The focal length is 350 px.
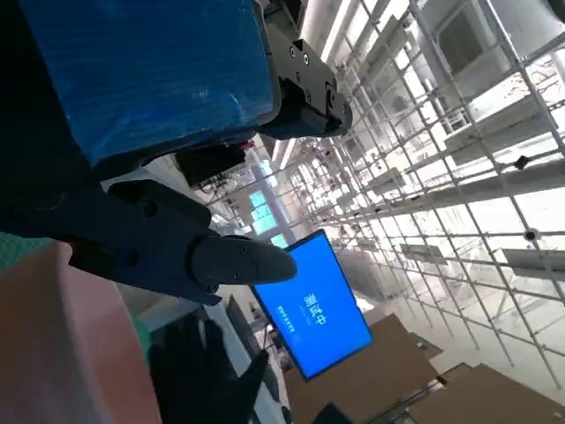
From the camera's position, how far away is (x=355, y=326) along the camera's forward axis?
1355 mm

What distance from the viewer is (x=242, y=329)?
121.7cm

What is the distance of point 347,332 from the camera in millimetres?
1350
